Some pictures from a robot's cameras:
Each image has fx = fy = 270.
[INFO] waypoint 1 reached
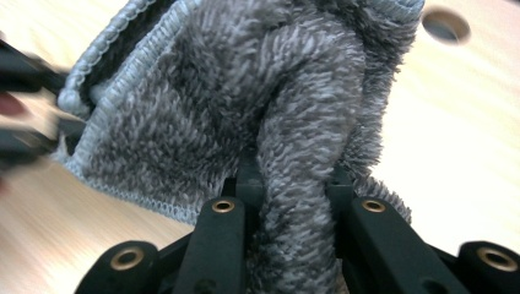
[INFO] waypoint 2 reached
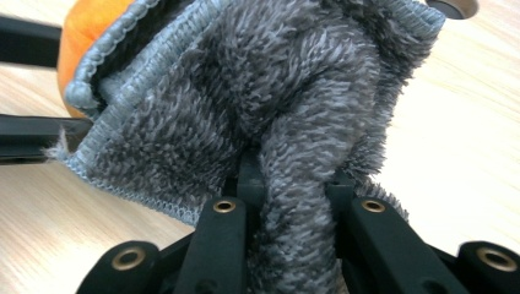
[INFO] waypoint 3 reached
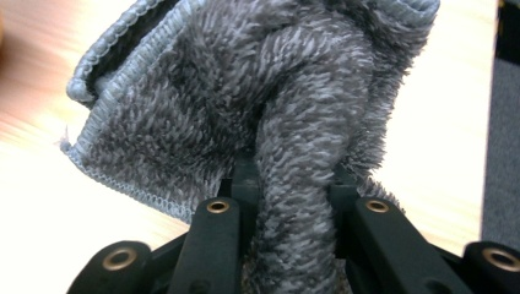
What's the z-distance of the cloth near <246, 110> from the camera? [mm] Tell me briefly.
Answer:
Close to 86 millimetres.
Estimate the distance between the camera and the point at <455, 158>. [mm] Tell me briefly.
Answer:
Close to 194 millimetres.
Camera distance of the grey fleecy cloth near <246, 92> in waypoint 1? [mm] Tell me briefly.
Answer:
About 81 millimetres.
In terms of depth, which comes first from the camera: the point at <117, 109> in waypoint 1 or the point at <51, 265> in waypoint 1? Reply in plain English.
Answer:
The point at <117, 109> in waypoint 1, by the look of it.
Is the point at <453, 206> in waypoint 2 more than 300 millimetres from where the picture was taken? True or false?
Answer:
False
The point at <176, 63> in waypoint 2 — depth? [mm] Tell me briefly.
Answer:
Approximately 76 millimetres.
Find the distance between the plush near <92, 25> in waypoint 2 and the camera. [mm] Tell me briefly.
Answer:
Maybe 88 millimetres.
